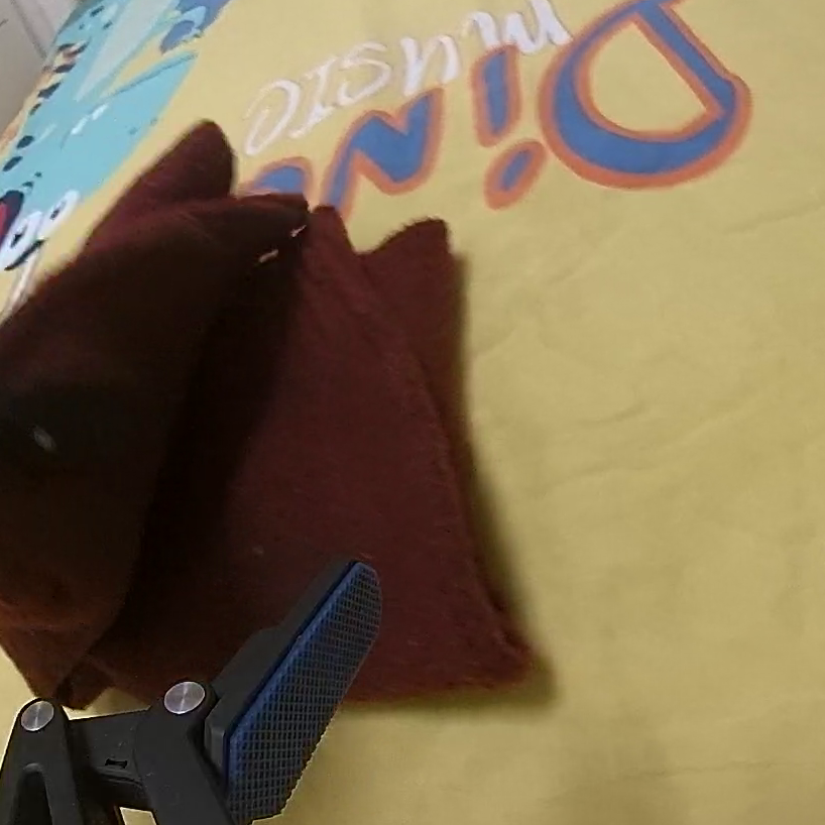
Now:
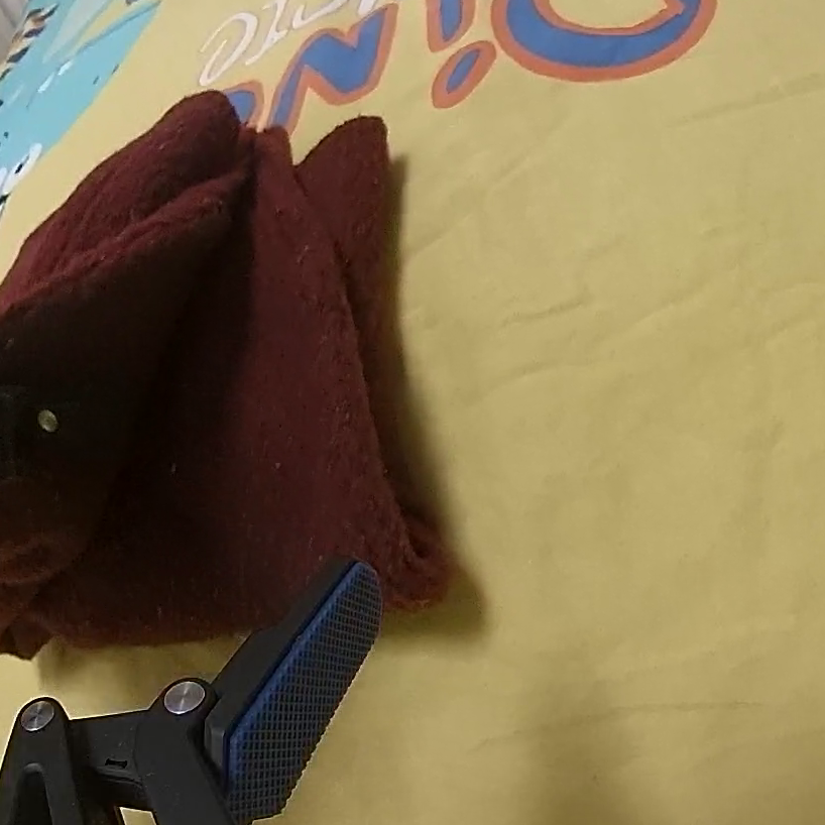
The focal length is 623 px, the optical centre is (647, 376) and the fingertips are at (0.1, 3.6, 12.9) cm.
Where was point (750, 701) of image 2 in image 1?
[788, 760]
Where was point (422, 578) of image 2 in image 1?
[512, 664]
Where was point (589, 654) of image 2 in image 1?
[646, 720]
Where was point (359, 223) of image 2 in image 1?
[435, 328]
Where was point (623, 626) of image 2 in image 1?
[677, 696]
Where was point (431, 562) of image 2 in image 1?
[516, 647]
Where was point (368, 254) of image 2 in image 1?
[445, 360]
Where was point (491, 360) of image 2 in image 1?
[556, 460]
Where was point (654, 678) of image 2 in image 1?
[703, 741]
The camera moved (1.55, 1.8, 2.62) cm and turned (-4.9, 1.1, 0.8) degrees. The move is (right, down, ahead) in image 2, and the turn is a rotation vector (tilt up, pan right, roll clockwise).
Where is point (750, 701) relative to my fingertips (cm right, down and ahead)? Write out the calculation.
In image 1: (788, 760)
Lens distortion: too large to triangulate
Estimated depth ≈ 16.8 cm
Right of the camera ≈ 3.1 cm
Down from the camera ≈ 9.8 cm
Offset = (right, down, depth) - fingertips = (3.1, 9.8, 16.8) - (0.1, 3.6, 12.9) = (3.0, 6.2, 3.9) cm
If I closed now, would that point be between the fingertips? no
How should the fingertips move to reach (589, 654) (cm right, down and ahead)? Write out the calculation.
In image 1: (646, 720)
Lens distortion: too large to triangulate
Estimated depth ≈ 17.8 cm
Right of the camera ≈ -1.8 cm
Down from the camera ≈ 8.5 cm
Offset = (right, down, depth) - fingertips = (-1.8, 8.5, 17.8) - (0.1, 3.6, 12.9) = (-1.9, 4.9, 4.9) cm
If I closed now, would that point be between the fingertips? no
